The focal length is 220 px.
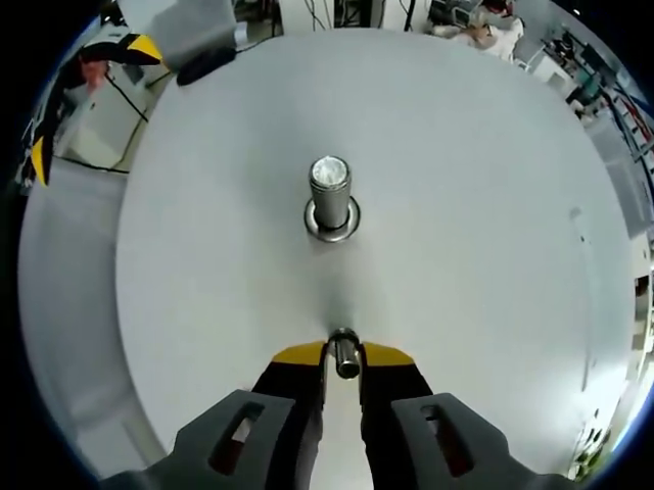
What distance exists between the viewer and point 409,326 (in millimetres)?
137

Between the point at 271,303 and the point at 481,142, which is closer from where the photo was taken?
the point at 271,303

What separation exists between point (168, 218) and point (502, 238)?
0.30 meters

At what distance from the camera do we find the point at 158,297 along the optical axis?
0.14 metres

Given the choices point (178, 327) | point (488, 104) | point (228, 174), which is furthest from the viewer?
point (488, 104)

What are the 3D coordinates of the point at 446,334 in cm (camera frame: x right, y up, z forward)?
(8.0, -6.1, 13.5)

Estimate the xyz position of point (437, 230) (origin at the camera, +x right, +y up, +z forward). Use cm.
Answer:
(7.7, 1.5, 15.2)

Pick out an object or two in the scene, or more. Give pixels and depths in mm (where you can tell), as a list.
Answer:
- large upright bolt (329, 195): 94 mm
- small upright bolt (346, 346)

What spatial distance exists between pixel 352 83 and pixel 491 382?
330mm

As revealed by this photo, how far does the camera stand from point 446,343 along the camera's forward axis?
13.3cm

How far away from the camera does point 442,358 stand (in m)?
0.13

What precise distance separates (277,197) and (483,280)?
6.90 inches

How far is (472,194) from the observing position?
0.523 ft

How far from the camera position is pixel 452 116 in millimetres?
182

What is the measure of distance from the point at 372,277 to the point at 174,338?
170 mm

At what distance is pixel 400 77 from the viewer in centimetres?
19.7

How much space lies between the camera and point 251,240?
15.1 centimetres

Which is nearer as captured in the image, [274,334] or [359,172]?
[274,334]
